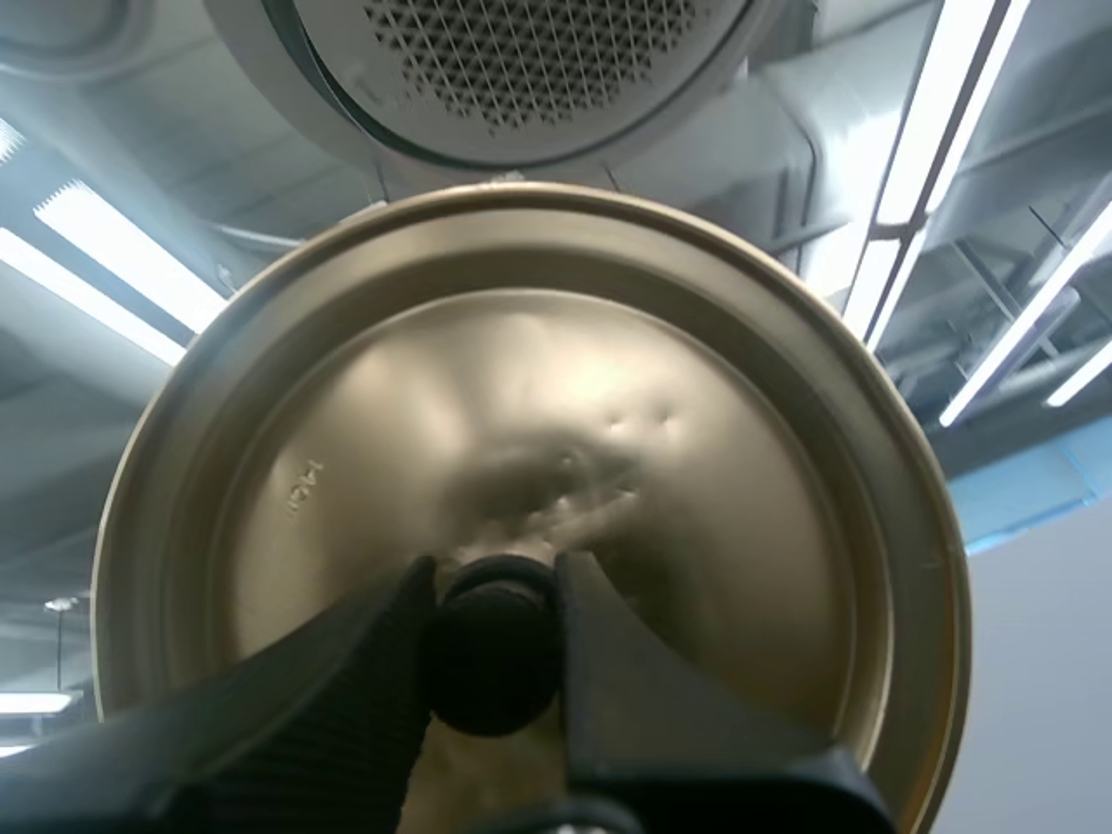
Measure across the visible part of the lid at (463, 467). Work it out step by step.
Actual size ≈ 17.6 cm
Edge pixels: (142, 420), (960, 541)
Size in the image = √((960 - 142)² + (541 - 420)²) = 827 px
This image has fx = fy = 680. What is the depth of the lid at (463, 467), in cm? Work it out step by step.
Depth = focal length × actual size / size in the image = 680 × 17.6 / 827 = 14.5 cm
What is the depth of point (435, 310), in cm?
15.4
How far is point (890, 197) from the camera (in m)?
1.543
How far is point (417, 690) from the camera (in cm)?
11.4
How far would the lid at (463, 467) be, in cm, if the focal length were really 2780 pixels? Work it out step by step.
Depth = focal length × actual size / size in the image = 2780 × 17.6 / 827 = 59.2 cm
